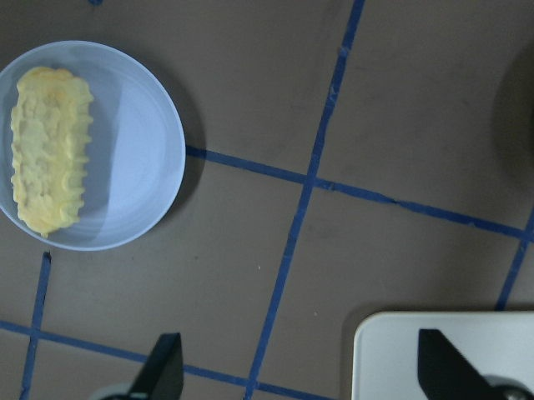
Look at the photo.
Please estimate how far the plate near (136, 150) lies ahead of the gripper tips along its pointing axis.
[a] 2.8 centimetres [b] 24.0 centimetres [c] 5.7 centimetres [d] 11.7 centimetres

b

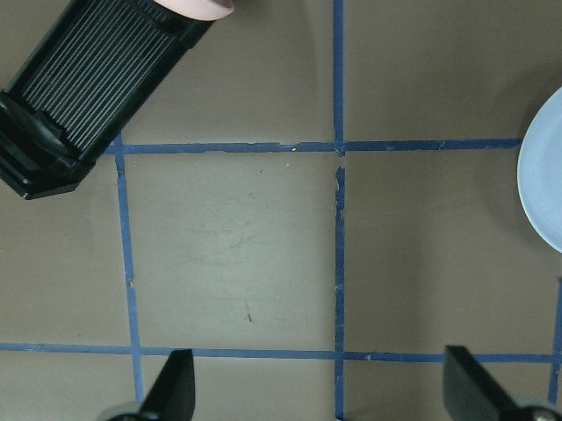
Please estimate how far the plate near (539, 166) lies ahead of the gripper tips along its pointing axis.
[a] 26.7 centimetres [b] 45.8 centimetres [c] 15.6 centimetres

a

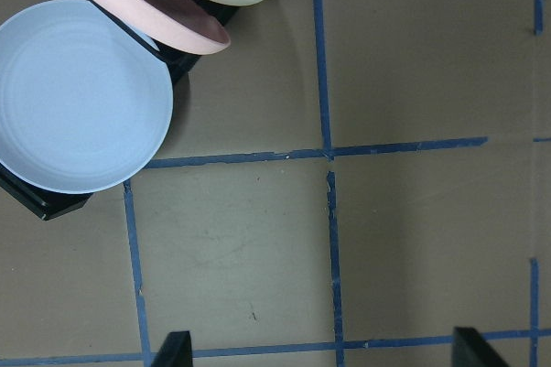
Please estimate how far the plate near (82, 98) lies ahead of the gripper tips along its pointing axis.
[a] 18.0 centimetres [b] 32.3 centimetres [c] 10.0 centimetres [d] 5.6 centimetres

b

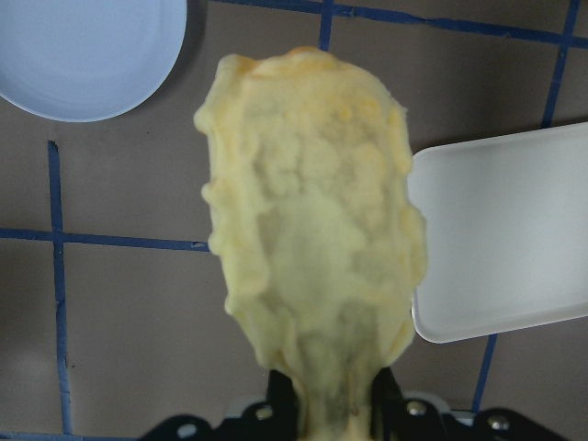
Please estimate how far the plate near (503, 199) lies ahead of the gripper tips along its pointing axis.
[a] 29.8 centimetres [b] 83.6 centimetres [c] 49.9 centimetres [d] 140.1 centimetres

a

